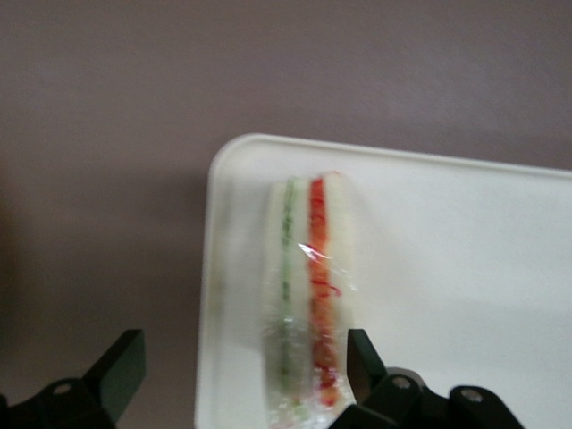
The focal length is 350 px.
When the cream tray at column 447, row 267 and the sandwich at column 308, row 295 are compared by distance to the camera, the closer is the sandwich.
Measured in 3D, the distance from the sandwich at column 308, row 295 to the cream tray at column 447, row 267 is 116 millimeters.
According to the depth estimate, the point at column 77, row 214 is 278 millimeters from the camera.
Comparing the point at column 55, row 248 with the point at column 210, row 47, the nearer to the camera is the point at column 210, row 47.
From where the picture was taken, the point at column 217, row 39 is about 239 millimeters away.
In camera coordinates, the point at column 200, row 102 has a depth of 249 millimeters.
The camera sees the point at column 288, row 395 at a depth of 175 millimeters.
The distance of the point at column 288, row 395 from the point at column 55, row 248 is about 233 millimeters.
